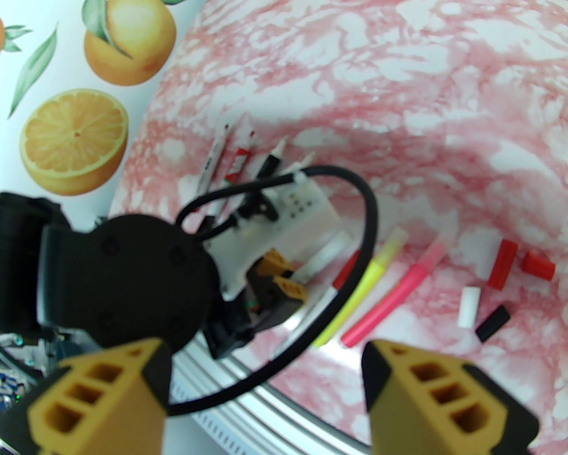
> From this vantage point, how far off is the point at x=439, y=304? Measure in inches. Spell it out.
eight inches
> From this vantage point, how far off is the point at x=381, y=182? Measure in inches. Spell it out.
ten inches
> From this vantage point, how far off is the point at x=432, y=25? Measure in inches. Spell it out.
nine inches
